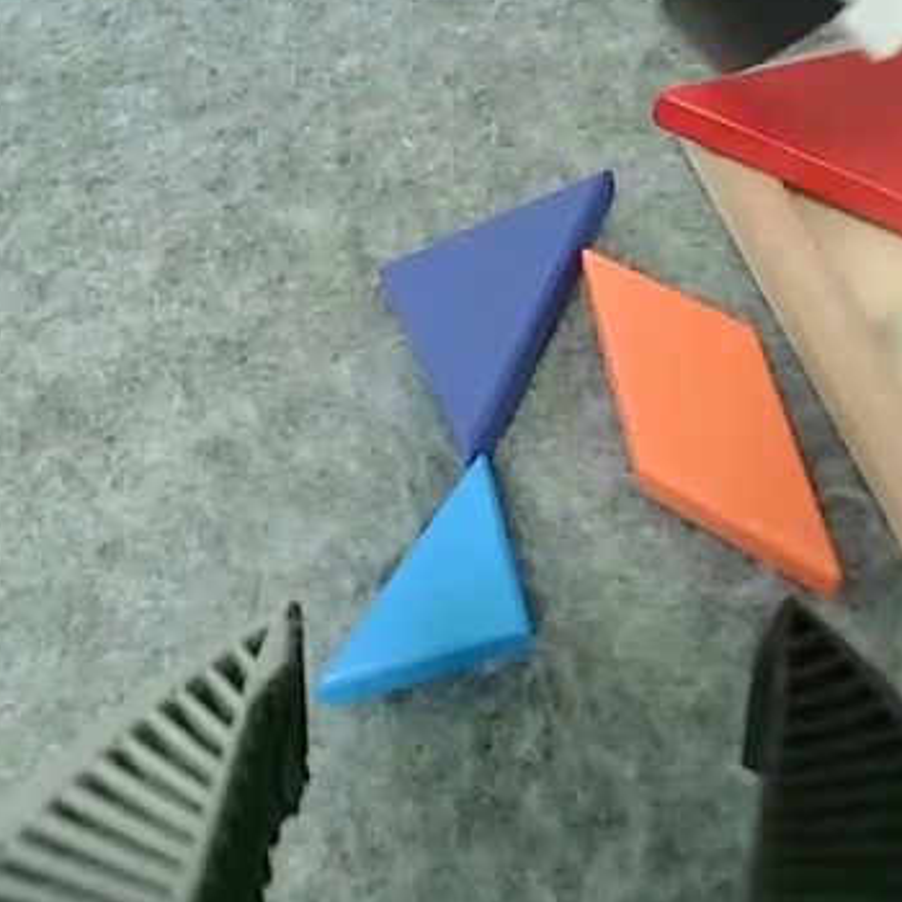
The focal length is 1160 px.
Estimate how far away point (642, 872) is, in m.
0.17
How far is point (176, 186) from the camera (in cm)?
24.7
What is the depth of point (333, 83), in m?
0.26
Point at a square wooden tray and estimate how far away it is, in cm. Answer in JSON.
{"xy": [898, 514], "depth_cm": 18.4}
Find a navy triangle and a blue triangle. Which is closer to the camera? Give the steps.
Navy triangle: at (498, 295), depth ≈ 21.1 cm
Blue triangle: at (439, 604), depth ≈ 18.0 cm
Comparison: 18.0 < 21.1
Closer to the camera: blue triangle
